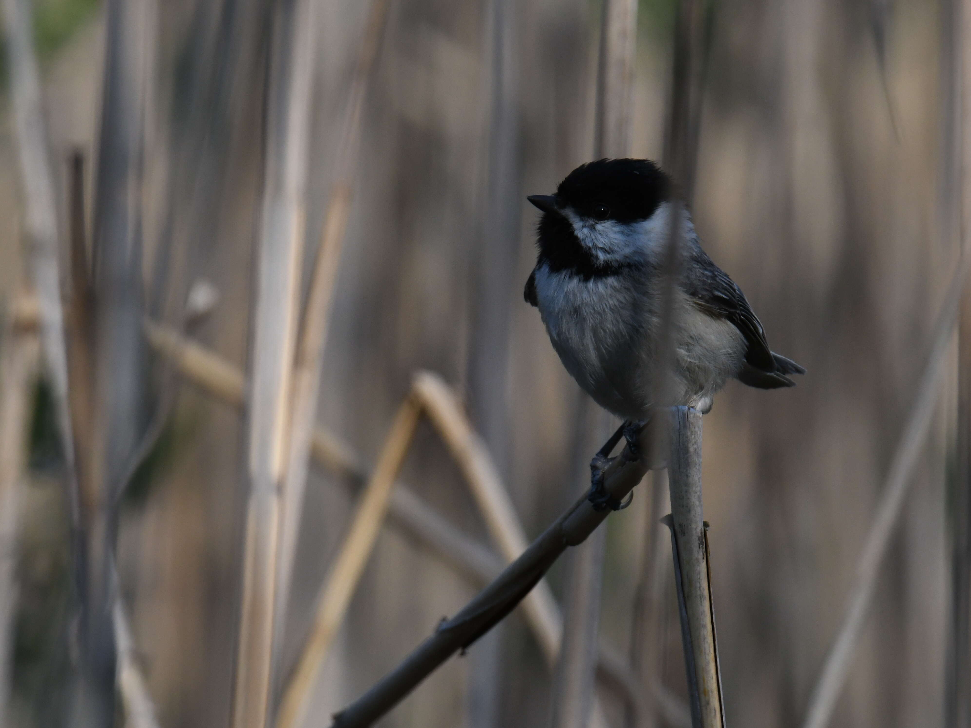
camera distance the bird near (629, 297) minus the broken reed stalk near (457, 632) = 8 centimeters
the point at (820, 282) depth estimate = 48 centimeters
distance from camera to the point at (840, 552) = 48 centimeters
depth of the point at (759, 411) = 49 centimeters
